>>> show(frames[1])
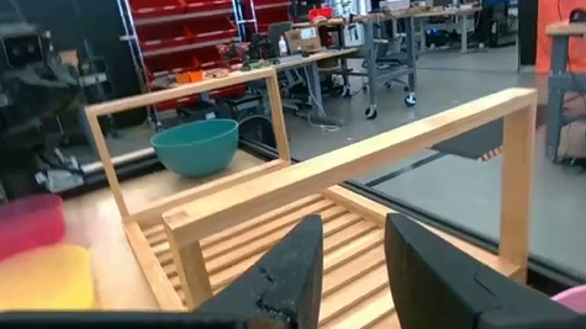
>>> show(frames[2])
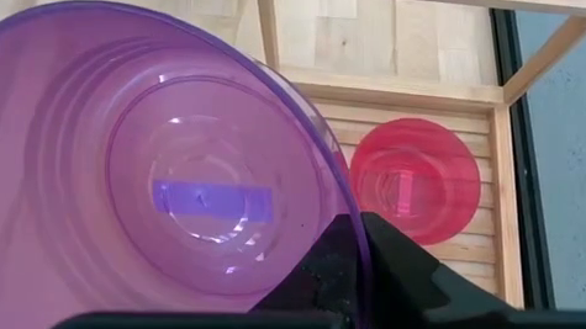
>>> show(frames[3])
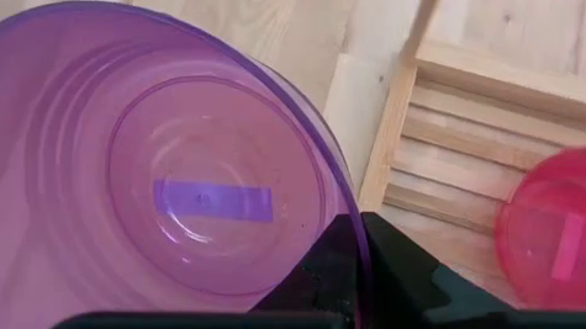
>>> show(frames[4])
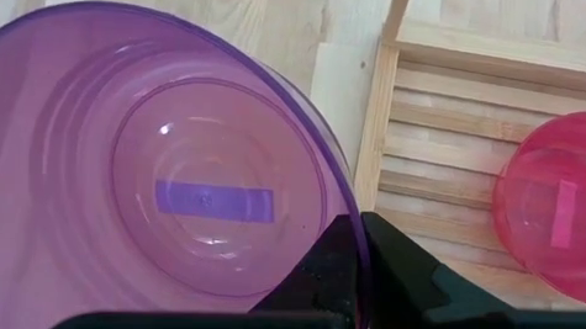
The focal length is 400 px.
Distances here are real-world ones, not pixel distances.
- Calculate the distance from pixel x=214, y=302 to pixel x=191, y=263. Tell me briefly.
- The straight-line distance between pixel x=214, y=302 and pixel x=191, y=263 is 1.6 centimetres.
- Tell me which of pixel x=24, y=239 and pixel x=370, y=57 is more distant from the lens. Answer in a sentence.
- Between pixel x=370, y=57 and pixel x=24, y=239, the one that lies farther from the camera is pixel x=370, y=57.
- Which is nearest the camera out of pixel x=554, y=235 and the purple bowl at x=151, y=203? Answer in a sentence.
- Of pixel x=554, y=235 and the purple bowl at x=151, y=203, the camera is closer to the purple bowl at x=151, y=203.
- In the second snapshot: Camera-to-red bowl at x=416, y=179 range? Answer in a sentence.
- Relative to the camera, the red bowl at x=416, y=179 sits at a depth of 39.6 centimetres.
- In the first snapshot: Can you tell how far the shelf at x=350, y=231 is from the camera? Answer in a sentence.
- The shelf at x=350, y=231 appears at a camera distance of 43.2 centimetres.
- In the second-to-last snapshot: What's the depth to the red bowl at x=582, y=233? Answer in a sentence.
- As far as I can tell, the red bowl at x=582, y=233 is 26.9 centimetres from the camera.
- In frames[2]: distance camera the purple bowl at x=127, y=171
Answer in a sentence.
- The purple bowl at x=127, y=171 lies at roughly 14.1 centimetres from the camera.
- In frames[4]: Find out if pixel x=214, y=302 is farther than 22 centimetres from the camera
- No.
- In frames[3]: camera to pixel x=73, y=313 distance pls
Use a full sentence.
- The distance from the camera to pixel x=73, y=313 comes out to 13.3 centimetres.
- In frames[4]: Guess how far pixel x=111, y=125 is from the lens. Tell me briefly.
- Pixel x=111, y=125 is at a depth of 12.9 centimetres.
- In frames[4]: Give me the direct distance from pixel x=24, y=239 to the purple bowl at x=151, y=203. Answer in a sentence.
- The distance separating pixel x=24, y=239 and the purple bowl at x=151, y=203 is roughly 3.8 centimetres.
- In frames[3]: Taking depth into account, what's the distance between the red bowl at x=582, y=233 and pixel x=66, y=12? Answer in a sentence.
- The distance of the red bowl at x=582, y=233 from pixel x=66, y=12 is about 32.3 centimetres.
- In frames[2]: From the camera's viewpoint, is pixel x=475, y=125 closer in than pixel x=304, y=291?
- No.
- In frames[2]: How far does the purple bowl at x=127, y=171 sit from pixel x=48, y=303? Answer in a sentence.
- distance from pixel x=48, y=303 to the purple bowl at x=127, y=171 is roughly 4.9 centimetres
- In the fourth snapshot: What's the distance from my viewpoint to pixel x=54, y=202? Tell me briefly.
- Pixel x=54, y=202 appears at a camera distance of 13.1 centimetres.
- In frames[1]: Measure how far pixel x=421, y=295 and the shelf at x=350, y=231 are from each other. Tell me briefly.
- Pixel x=421, y=295 and the shelf at x=350, y=231 are 35.9 centimetres apart.
